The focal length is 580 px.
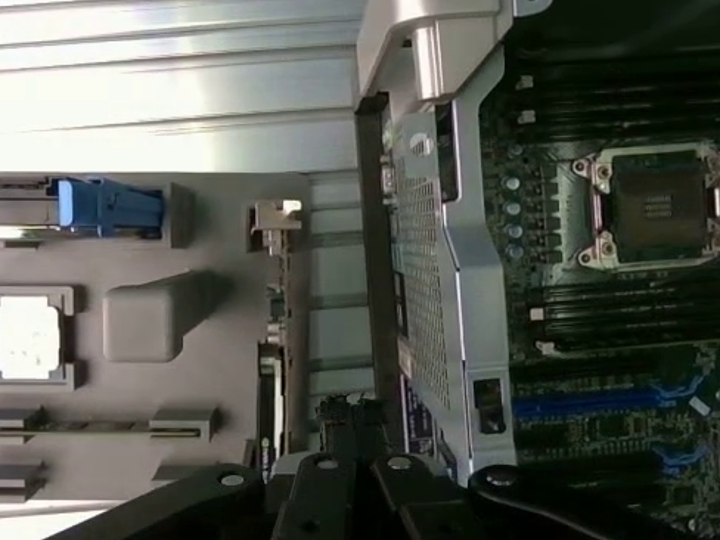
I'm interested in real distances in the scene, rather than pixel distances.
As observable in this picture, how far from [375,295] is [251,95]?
0.487 ft

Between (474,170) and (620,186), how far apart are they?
0.598 feet

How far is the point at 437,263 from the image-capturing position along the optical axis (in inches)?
9.26

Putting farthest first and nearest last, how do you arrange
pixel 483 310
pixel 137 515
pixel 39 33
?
1. pixel 39 33
2. pixel 483 310
3. pixel 137 515

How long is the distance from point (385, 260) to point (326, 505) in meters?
0.268

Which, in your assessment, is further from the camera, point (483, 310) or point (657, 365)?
point (657, 365)

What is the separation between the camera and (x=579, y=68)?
13.98 inches

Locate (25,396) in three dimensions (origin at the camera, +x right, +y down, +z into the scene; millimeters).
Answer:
(-210, 80, 351)

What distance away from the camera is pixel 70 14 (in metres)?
0.349

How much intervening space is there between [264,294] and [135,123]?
0.137 meters

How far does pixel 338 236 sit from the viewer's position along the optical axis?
1.215 feet

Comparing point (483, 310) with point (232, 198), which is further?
point (232, 198)

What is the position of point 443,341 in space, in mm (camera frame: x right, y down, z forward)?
(34, 29, 240)

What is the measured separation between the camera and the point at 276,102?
14.24 inches

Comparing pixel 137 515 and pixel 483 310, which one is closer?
pixel 137 515

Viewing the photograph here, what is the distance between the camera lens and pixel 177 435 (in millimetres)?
341

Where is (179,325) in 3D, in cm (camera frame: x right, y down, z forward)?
(-7.3, 2.2, 23.1)

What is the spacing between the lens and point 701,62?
0.361m

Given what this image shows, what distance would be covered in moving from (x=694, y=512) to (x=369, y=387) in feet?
0.714

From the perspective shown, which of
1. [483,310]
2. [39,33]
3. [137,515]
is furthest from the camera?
[39,33]

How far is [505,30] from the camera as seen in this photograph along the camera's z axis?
0.206m

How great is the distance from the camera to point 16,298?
0.337 m

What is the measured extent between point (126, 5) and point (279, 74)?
0.352ft
